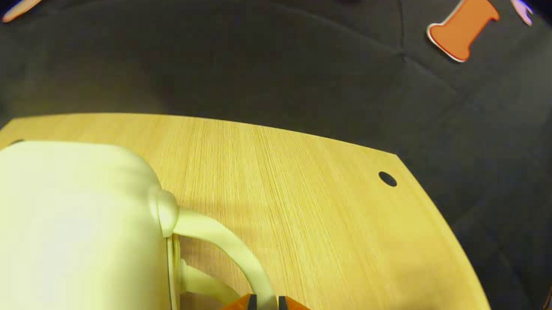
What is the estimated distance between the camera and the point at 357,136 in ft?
1.925

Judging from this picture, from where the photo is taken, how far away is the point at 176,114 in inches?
18.75

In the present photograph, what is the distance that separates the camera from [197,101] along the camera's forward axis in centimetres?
45.4

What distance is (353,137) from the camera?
590 millimetres
